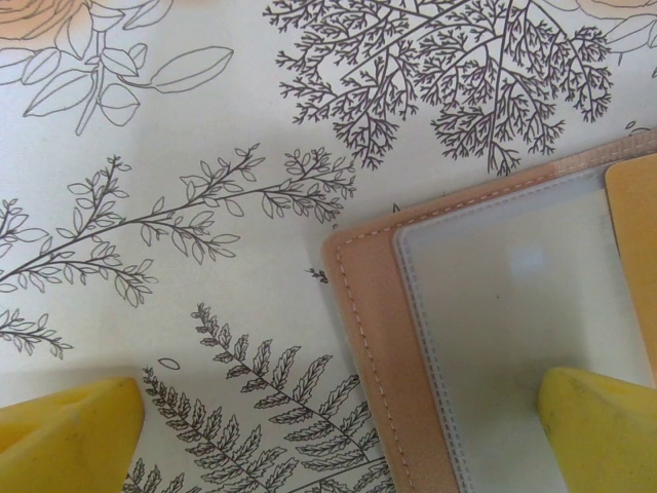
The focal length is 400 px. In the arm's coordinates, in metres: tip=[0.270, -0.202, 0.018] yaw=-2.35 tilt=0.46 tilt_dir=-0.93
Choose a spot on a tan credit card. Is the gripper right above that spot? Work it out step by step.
Tan credit card: pixel (631, 236)
Spot straight below the gripper: (338, 387)
Offset right in the picture: about 0.073 m
Offset up in the picture: about 0.036 m
Picture right, in the arm's axes = (cos(yaw), sin(yaw)) = (cos(-2.35), sin(-2.35)) = (-0.703, -0.711)
Picture up, in the arm's axes = (-sin(yaw), cos(yaw)) = (0.711, -0.703)
Move = offset right * picture right + offset up * picture up = 0.073 * (-0.703, -0.711) + 0.036 * (0.711, -0.703) = (-0.026, -0.077) m
Goal = tip + move = (0.270, -0.202) + (-0.026, -0.077) = (0.244, -0.279) m
Length of the move = sqrt((-0.026)^2 + (-0.077)^2) = 0.081 m
Lined up (within 0.02 m)? 0.081 >= 0.02, so no
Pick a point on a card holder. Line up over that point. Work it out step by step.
Card holder: pixel (375, 339)
Spot straight below the gripper: (338, 387)
Offset right in the picture: about 0.009 m
Offset up in the picture: about 0.012 m
Picture right, in the arm's axes = (cos(yaw), sin(yaw)) = (cos(-2.35), sin(-2.35)) = (-0.703, -0.711)
Picture up, in the arm's axes = (-sin(yaw), cos(yaw)) = (0.711, -0.703)
Move = offset right * picture right + offset up * picture up = 0.009 * (-0.703, -0.711) + 0.012 * (0.711, -0.703) = (0.002, -0.015) m
Goal = tip + move = (0.270, -0.202) + (0.002, -0.015) = (0.272, -0.217) m
Length of the move = sqrt(0.002^2 + (-0.015)^2) = 0.015 m
Already lined up (within 0.02 m)? 0.015 < 0.02, so yes
